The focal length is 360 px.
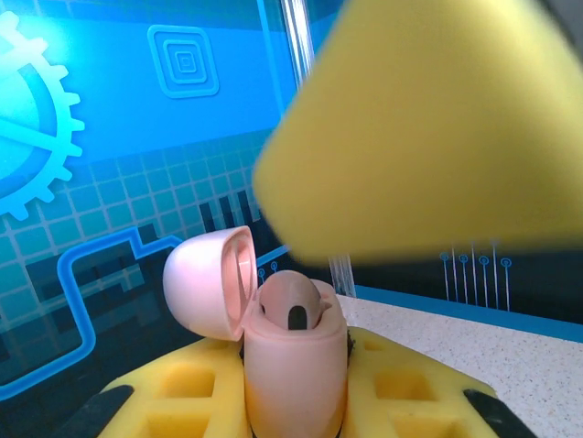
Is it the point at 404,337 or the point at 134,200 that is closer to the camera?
the point at 134,200

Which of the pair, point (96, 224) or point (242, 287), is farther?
point (96, 224)

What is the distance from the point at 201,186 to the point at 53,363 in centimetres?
33.6

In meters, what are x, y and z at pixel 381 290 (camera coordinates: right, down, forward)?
(0.212, 0.170, 0.842)

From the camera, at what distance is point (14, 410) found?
443 millimetres

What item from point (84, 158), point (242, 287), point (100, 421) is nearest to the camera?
point (100, 421)

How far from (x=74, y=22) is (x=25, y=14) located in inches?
2.17

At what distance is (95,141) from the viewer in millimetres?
508

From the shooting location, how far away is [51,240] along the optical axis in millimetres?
470

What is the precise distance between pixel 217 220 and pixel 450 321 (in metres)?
0.465

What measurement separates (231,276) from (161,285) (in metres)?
0.552

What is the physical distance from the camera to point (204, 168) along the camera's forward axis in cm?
63.4

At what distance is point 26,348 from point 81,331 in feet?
0.208

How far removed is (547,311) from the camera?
1.993 feet

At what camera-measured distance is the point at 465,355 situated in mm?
553

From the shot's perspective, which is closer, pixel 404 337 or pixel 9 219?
pixel 9 219

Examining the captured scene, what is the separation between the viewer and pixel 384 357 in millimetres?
75

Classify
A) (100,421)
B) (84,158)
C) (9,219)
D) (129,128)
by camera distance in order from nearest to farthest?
(100,421), (9,219), (84,158), (129,128)

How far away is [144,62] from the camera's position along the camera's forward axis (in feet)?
1.821

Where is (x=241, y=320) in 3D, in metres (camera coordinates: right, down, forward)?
(-0.010, 0.020, 0.072)

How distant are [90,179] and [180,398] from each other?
20.57 inches

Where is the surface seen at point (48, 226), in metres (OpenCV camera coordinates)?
(-0.321, 0.010, 0.468)

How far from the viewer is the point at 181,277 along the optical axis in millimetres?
68
